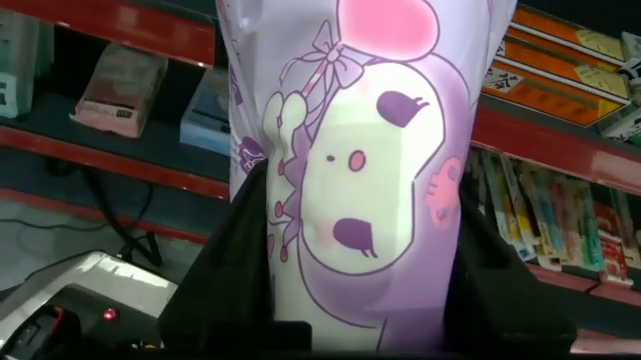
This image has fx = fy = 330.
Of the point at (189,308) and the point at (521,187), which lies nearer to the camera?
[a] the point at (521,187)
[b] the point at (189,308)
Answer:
b
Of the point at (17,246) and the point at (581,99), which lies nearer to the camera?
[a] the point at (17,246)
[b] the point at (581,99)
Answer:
b
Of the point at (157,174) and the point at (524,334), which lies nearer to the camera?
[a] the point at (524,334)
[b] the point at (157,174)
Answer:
a
